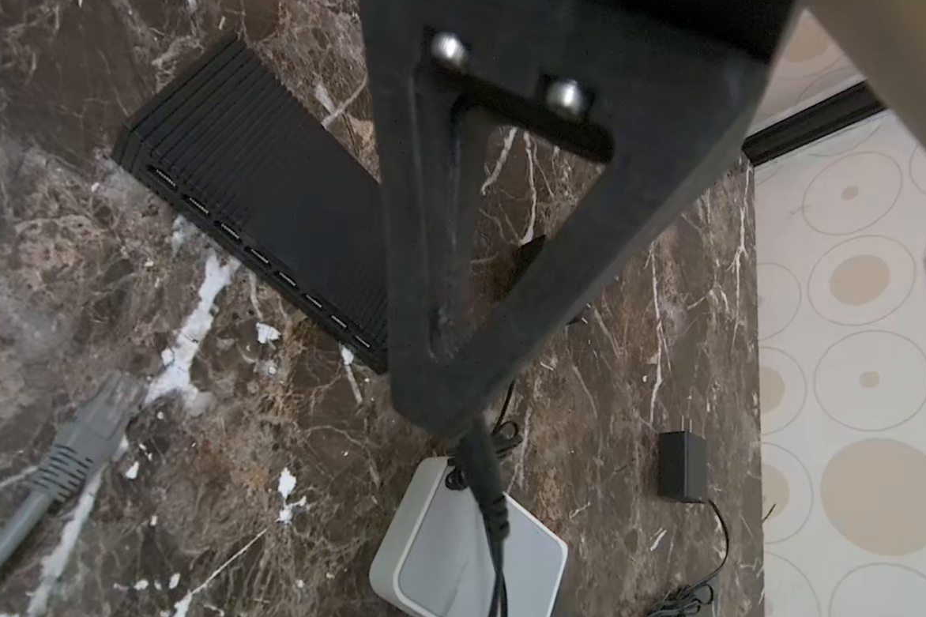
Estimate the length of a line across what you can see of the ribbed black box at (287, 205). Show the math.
True span ≈ 6.7 cm
Edge pixels: (243, 261), (338, 143)
Apparent span = √((338 − 243)² + (261 − 143)²) = 151 px
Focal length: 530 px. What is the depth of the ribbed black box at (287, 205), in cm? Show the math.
Distance from the camera = focal length × true span / apparent span = 530 × 6.7 / 151 = 23.5 cm
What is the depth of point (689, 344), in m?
0.502
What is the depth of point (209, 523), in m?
0.211
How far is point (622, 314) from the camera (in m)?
0.435
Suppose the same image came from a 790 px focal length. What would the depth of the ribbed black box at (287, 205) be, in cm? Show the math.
Distance from the camera = focal length × true span / apparent span = 790 × 6.7 / 151 = 35.1 cm
